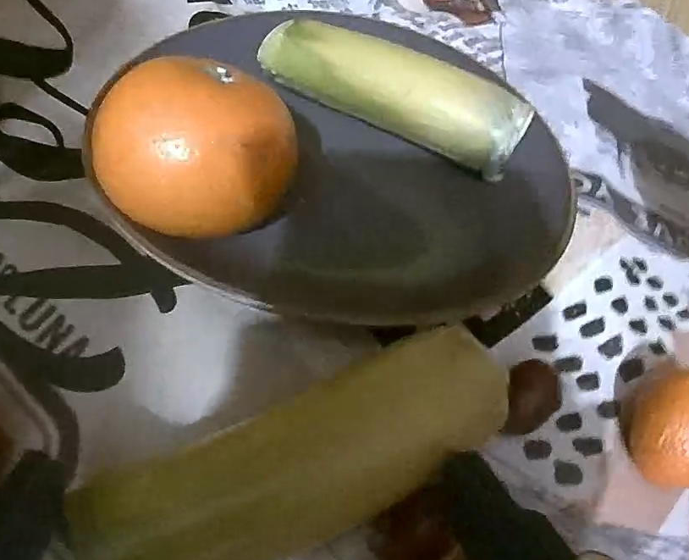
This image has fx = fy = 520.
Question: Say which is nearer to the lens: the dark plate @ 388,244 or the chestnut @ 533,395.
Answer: The nearer one is the chestnut.

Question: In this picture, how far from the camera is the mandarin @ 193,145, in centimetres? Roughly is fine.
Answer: Estimated at 13 cm.

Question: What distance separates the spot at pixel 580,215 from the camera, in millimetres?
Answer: I'd say 211 mm.

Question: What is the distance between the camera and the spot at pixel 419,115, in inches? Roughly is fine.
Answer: I'd estimate 8 in.

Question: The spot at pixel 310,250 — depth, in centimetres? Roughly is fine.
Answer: The spot at pixel 310,250 sits about 17 cm away.

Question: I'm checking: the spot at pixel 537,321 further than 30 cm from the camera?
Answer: Nope.

